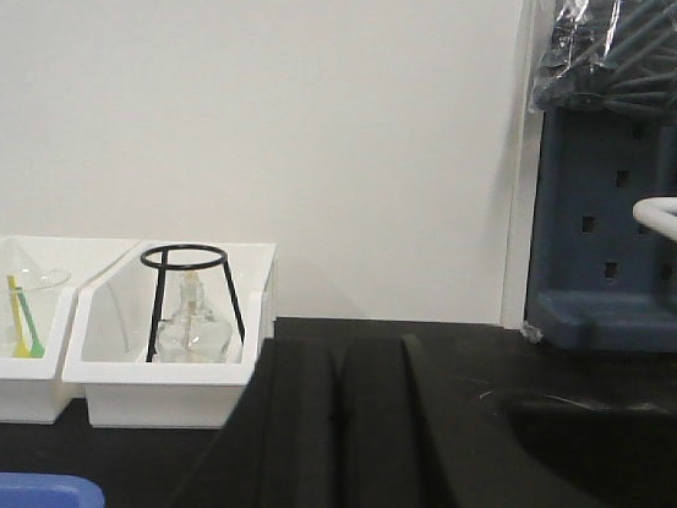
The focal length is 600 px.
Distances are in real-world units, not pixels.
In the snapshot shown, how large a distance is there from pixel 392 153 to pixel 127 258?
1.089 feet

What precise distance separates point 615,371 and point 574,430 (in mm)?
113

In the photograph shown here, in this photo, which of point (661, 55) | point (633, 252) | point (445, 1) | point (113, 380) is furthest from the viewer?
point (633, 252)

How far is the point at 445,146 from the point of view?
2.442 feet

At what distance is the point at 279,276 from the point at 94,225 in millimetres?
240

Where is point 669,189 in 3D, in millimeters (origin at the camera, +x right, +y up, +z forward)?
(394, 78, 731)

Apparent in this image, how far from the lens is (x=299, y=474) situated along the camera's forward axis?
3.01 inches

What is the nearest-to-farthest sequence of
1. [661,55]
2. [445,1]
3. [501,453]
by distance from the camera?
1. [501,453]
2. [661,55]
3. [445,1]

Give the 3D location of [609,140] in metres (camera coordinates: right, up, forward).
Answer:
(0.318, 0.134, 0.716)

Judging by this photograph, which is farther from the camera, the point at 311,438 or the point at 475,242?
the point at 475,242

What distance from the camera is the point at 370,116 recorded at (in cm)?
73.4

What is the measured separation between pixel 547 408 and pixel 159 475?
1.175ft

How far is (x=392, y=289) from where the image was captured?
790mm

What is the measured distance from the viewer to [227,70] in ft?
2.360

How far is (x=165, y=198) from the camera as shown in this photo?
2.491 ft

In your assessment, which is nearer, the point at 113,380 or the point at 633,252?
the point at 113,380

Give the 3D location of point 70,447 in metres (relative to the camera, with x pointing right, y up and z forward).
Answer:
(-0.214, -0.154, 0.502)

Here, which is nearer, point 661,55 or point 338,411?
point 338,411

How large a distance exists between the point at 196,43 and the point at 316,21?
5.68 inches

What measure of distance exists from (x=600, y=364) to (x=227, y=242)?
46.0 centimetres

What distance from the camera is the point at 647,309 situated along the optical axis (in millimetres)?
733

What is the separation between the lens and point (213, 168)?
749mm

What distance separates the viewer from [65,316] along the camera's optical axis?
20.32 inches
